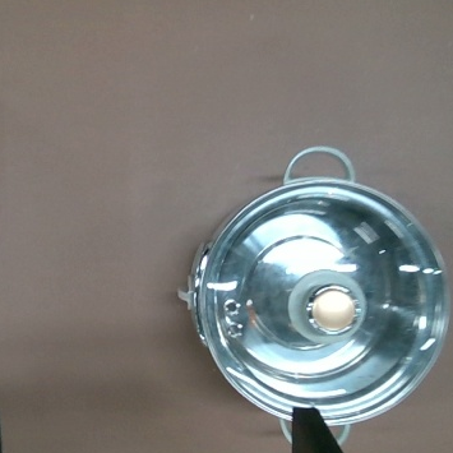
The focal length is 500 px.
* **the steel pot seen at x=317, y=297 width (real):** 9.4 inches.
